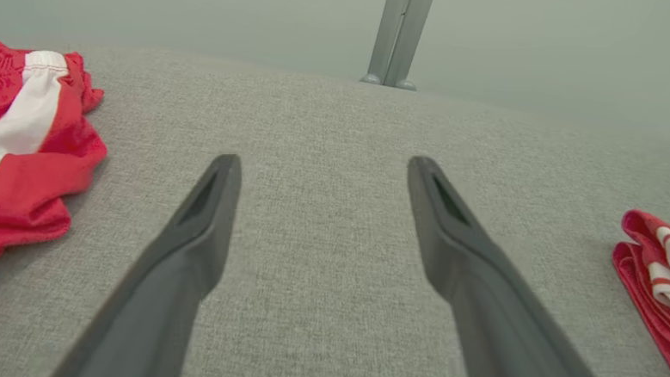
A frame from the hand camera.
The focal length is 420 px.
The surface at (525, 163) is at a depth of 33.8 centimeters.
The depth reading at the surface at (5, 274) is 18.3 centimeters.
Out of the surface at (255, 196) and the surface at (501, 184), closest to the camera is the surface at (255, 196).
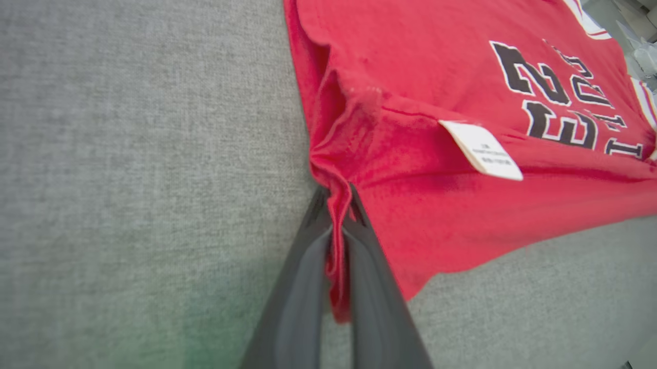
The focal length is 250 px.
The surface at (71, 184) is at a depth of 7.1 centimeters.
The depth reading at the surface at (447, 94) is 13.8 centimeters.
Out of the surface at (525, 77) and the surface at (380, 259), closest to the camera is the surface at (380, 259).
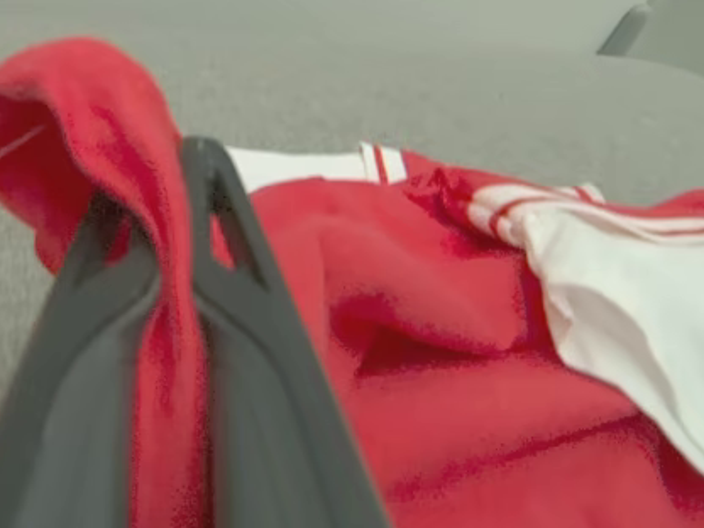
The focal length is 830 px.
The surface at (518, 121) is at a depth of 42.8 centimeters.
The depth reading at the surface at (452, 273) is 25.4 centimeters.
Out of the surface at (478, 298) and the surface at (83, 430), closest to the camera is the surface at (83, 430).
